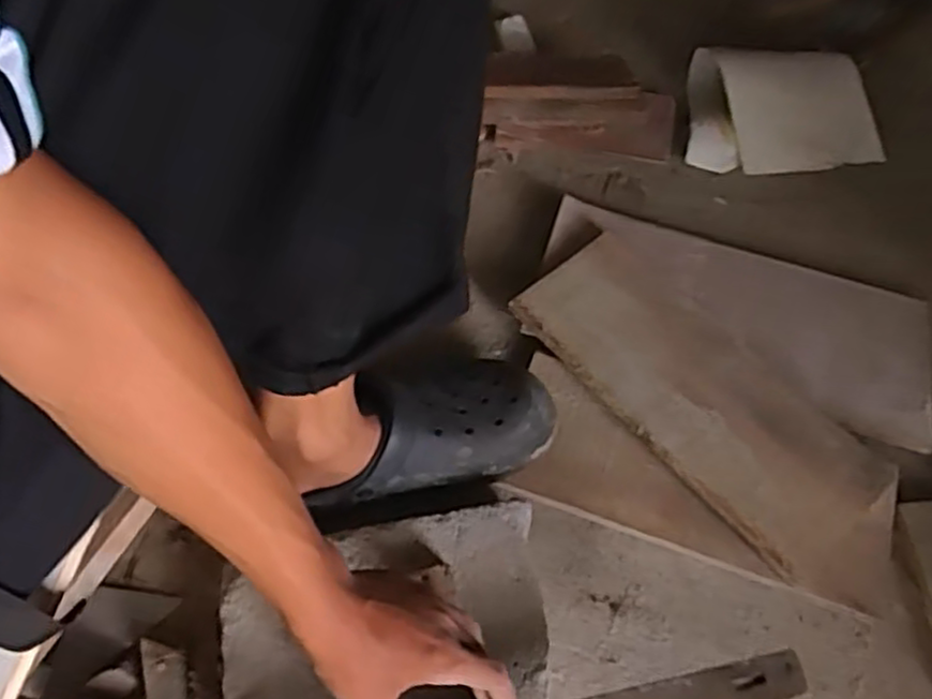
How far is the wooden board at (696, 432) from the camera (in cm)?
69.4
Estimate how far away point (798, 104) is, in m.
0.85
